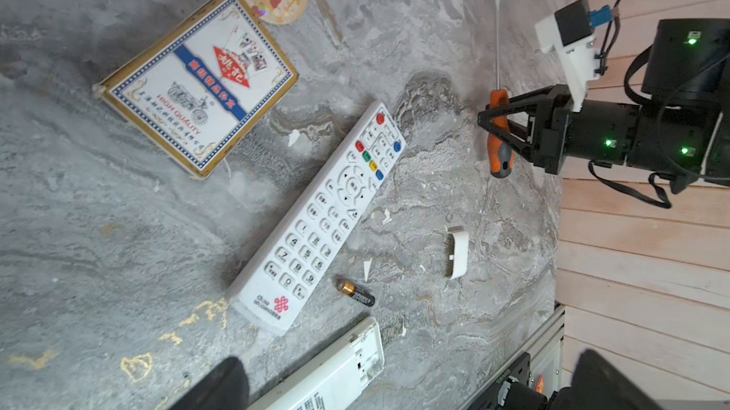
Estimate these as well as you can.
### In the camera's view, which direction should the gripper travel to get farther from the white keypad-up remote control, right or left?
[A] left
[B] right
[B] right

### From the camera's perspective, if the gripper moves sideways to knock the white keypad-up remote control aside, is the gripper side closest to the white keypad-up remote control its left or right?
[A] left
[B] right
[A] left

